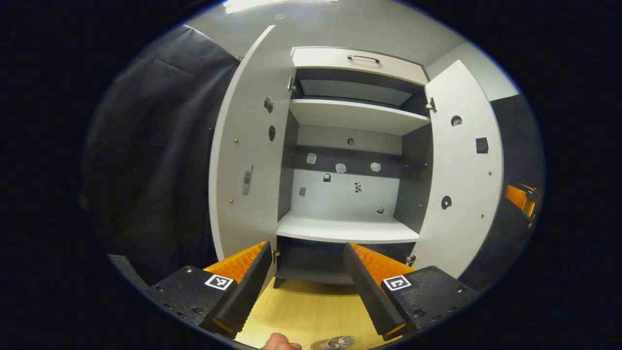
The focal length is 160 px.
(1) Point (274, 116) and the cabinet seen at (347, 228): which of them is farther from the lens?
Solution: cabinet seen at (347, 228)
